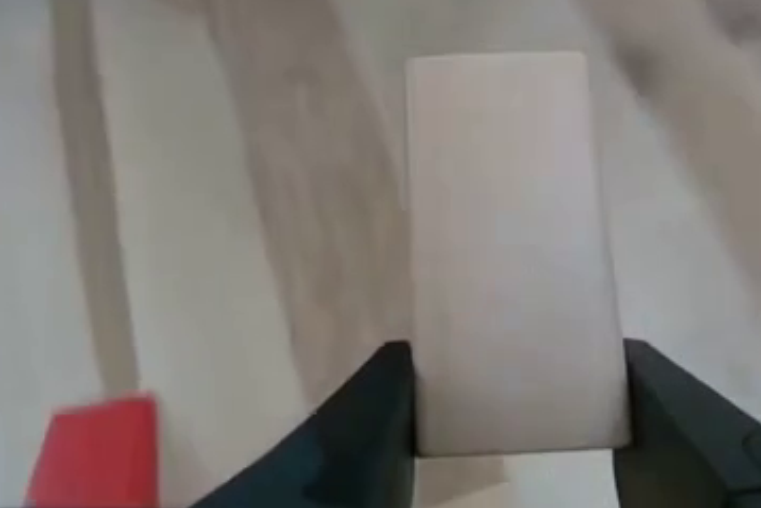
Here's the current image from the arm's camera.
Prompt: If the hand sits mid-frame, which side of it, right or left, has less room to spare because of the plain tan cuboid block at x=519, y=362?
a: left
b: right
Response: b: right

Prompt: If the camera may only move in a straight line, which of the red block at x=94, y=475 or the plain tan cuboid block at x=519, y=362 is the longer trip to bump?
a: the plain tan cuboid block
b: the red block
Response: b: the red block

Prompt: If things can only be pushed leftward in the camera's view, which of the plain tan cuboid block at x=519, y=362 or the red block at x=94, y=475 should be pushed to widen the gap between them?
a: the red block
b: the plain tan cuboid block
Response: a: the red block

